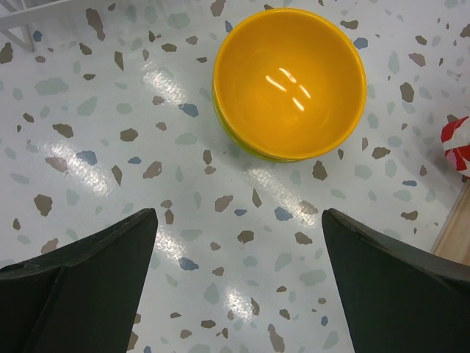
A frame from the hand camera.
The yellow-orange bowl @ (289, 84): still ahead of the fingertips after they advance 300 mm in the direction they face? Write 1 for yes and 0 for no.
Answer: 0
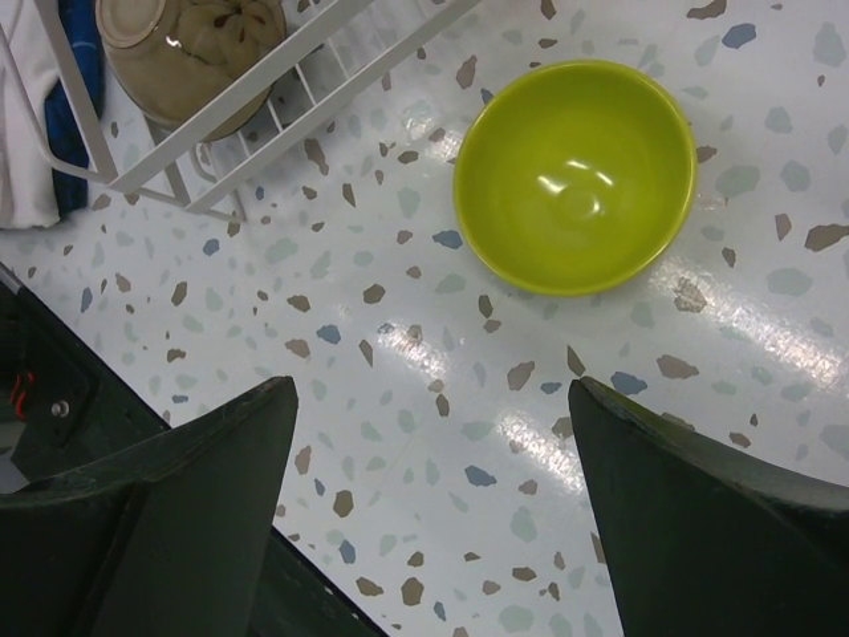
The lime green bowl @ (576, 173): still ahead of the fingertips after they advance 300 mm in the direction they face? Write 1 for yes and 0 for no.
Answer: 0
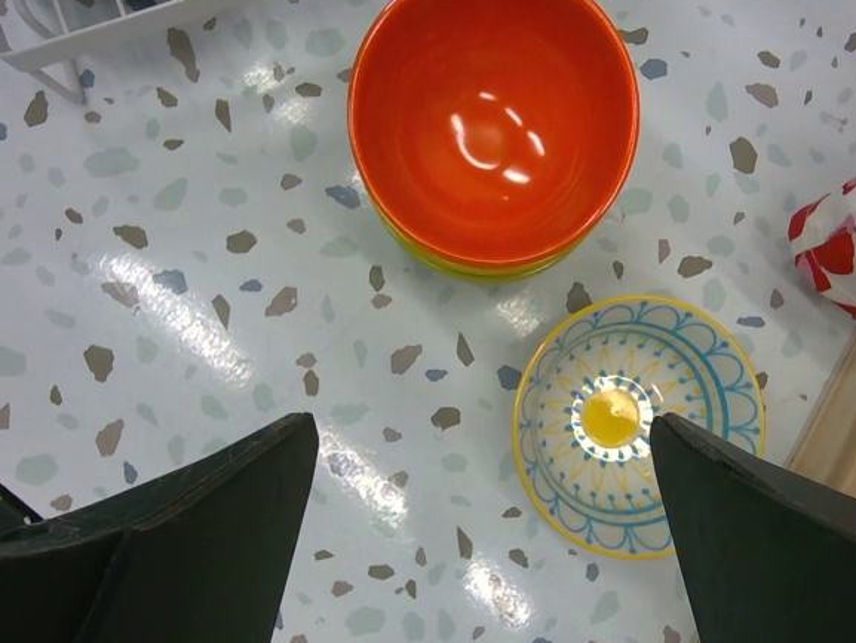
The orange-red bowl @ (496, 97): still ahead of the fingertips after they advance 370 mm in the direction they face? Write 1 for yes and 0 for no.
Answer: 0
